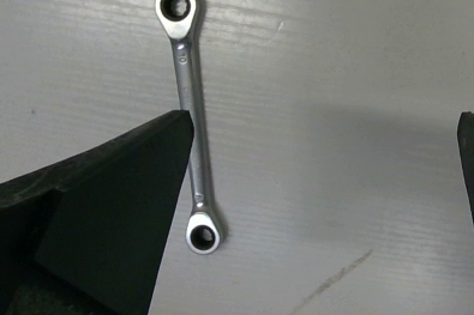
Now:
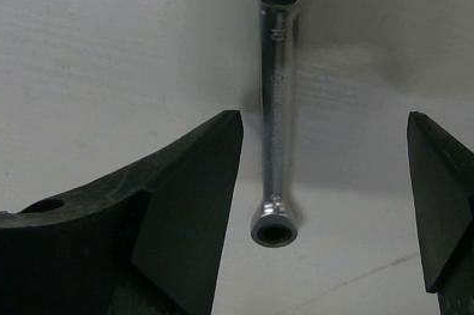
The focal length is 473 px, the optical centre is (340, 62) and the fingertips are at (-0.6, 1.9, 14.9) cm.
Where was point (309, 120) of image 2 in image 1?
[220, 129]
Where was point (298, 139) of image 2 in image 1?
[213, 147]
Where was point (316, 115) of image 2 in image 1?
[219, 123]
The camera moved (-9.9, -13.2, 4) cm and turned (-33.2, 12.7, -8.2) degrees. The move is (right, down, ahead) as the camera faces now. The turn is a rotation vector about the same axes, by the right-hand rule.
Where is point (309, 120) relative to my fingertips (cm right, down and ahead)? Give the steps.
Same point in image 1: (220, 129)
Lens distortion: small
Corrected for the turn = (220, 129) rotated by (33.2, -12.7, 8.2) degrees = (88, -200)
Shift in y = -200 - 120 = -320 px
Pixels from centre = -200 - 62 = -262 px
Depth = (focal length * move down - pixels from centre * move ahead) / shift = (473 * (-13.2) - (-262) * 4) / (-320) = (-6243.6 - (-1048)) / (-320) = -5195.6 / (-320) = 16.2 cm
Right of the camera = (x - centre x) * depth / focal length = (309 - 340) * 16.2 / 473 = -1.1 cm
Down from the camera = (y - centre y) * depth / focal length = (120 - 62) * 16.2 / 473 = 2.0 cm
Offset = (right, down, depth) - fingertips = (-1.1, 2.0, 16.2) - (-0.6, 1.9, 14.9) = (-0.5, 0.1, 1.3) cm
Is that point where the fingertips would close? maybe
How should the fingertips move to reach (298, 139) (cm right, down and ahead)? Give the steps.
Same point in image 1: (213, 147)
Lens distortion: small
Corrected for the turn = (213, 147) rotated by (33.2, -12.7, 8.2) degrees = (81, -178)
Shift in y = -178 - 139 = -317 px
Pixels from centre = -178 - 62 = -240 px
Depth = (focal length * move down - pixels from centre * move ahead) / shift = (473 * (-13.2) - (-240) * 4) / (-317) = (-6243.6 - (-960)) / (-317) = -5283.6 / (-317) = 16.7 cm
Right of the camera = (x - centre x) * depth / focal length = (298 - 340) * 16.7 / 473 = -1.5 cm
Down from the camera = (y - centre y) * depth / focal length = (139 - 62) * 16.7 / 473 = 2.7 cm
Offset = (right, down, depth) - fingertips = (-1.5, 2.7, 16.7) - (-0.6, 1.9, 14.9) = (-0.9, 0.8, 1.8) cm
Is that point where the fingertips would close? no
